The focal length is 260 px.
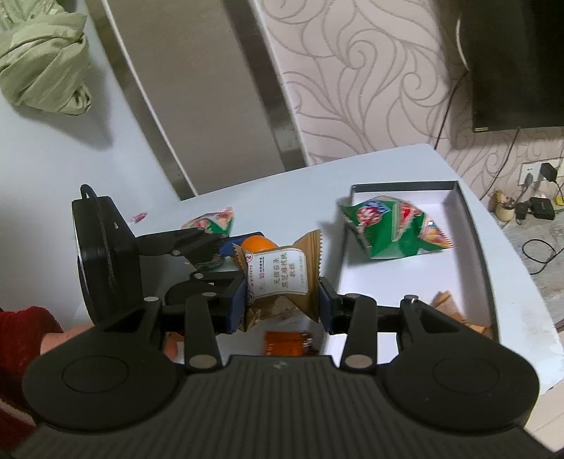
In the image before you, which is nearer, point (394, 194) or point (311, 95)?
point (394, 194)

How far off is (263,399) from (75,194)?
774 mm

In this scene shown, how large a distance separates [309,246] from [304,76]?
54.1cm

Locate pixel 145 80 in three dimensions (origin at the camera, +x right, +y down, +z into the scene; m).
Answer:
(-0.327, -0.347, 0.525)

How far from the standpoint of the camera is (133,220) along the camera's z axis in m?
0.706

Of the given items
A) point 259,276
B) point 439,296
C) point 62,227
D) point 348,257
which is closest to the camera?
point 259,276

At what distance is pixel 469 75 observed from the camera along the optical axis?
41.0 cm

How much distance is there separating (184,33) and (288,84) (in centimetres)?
27.6

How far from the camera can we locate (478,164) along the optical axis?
61.9 cm

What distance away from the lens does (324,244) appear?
403mm

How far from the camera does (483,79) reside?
397 mm

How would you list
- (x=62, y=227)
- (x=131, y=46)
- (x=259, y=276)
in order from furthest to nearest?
1. (x=62, y=227)
2. (x=131, y=46)
3. (x=259, y=276)

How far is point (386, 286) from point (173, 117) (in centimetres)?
59.5

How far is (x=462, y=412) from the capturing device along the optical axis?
1.29 inches

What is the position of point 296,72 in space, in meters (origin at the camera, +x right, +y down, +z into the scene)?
(0.042, -0.344, 0.543)

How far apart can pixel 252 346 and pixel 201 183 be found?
0.524 m

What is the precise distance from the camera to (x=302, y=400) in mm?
44

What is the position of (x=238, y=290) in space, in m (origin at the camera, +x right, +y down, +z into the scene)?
(-0.017, 0.030, 0.112)

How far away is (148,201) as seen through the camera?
818 millimetres

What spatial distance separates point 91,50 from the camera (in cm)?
45.2

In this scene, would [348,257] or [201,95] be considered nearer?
[348,257]

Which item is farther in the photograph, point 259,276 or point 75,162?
point 75,162

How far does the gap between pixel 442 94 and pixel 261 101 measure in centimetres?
45.5
